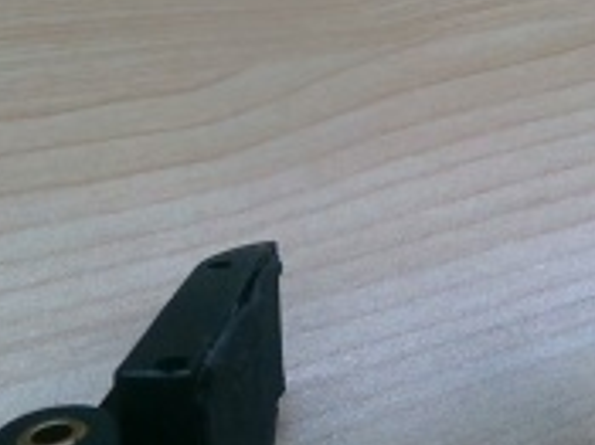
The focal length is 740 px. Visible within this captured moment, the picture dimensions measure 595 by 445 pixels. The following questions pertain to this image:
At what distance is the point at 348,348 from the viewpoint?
0.118 m

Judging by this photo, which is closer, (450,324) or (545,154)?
(450,324)

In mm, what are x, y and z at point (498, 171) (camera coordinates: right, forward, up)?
(39, 141, 10)

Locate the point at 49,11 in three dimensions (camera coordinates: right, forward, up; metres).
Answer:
(-0.051, 0.166, 0.044)

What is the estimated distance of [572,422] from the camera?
11.0 centimetres

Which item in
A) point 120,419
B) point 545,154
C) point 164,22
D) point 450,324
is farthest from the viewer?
point 164,22

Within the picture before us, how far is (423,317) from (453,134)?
4.4cm

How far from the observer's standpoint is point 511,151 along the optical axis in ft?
0.475

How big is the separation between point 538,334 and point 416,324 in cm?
2.1

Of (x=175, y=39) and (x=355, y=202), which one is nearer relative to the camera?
(x=355, y=202)

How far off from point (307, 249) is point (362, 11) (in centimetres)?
6.7

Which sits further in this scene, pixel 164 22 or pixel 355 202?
pixel 164 22

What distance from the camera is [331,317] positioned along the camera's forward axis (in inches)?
4.79

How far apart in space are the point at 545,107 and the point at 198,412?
11.2 centimetres

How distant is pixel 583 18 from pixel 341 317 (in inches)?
3.99

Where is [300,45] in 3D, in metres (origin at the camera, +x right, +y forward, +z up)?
(0.001, 0.162, 0.038)

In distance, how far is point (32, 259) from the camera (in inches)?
5.04

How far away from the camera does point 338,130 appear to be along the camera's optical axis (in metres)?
0.147

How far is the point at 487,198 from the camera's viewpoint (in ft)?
0.451

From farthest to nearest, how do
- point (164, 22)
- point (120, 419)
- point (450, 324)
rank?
point (164, 22)
point (450, 324)
point (120, 419)

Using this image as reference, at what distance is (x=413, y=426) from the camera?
0.110m

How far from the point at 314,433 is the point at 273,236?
3.7 cm

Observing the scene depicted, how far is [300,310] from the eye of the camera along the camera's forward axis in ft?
0.402
